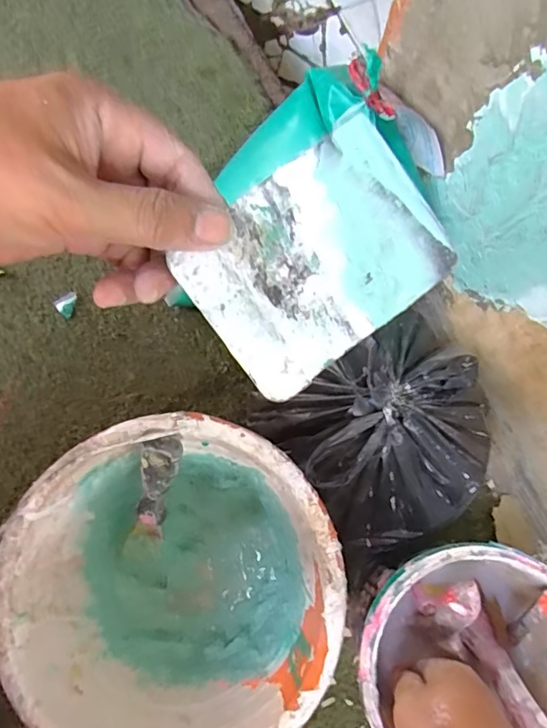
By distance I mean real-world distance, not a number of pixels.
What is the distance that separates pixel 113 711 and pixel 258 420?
0.810 feet

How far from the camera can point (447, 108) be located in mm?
391

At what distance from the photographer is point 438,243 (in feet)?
0.74

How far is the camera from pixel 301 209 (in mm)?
220

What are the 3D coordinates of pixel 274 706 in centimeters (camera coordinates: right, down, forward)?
(0.1, 24.2, 36.5)

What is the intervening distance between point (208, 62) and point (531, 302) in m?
0.45

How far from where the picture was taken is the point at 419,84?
410mm

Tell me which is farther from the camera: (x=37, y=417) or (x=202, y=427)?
(x=37, y=417)

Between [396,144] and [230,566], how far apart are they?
16.45 inches

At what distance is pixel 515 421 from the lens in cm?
49.7

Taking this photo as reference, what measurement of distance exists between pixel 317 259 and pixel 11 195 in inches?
4.59

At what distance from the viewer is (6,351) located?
1.805ft

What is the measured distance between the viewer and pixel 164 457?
14.92 inches

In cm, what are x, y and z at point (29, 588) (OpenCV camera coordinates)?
(-18.1, 16.8, 38.4)

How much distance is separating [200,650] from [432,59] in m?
0.53

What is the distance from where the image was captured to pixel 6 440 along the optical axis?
53.0cm

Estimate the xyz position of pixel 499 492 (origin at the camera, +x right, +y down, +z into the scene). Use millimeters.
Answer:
(231, 132, 529)

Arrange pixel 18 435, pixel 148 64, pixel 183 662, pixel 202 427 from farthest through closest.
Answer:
pixel 148 64
pixel 18 435
pixel 183 662
pixel 202 427

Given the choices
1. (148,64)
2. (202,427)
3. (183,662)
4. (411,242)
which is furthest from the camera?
(148,64)

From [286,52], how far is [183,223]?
0.66m

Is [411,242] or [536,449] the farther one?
[536,449]

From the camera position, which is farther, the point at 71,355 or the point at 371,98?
the point at 71,355

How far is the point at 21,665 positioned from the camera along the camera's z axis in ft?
1.19
